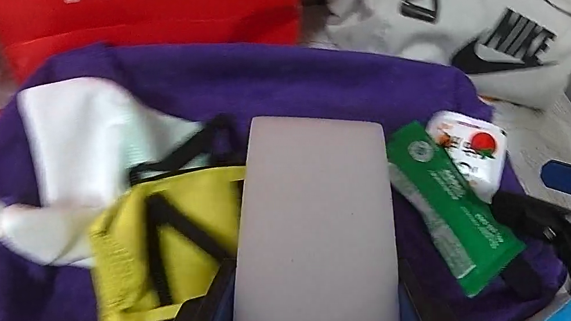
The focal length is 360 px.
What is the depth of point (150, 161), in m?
0.160
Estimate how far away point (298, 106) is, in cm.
25.4
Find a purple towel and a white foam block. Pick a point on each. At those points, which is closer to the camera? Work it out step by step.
Purple towel: pixel (38, 310), depth ≈ 13.3 cm
White foam block: pixel (315, 255), depth ≈ 10.8 cm
Depths: 10.8 < 13.3
Closer to the camera: white foam block
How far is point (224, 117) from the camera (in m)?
0.151
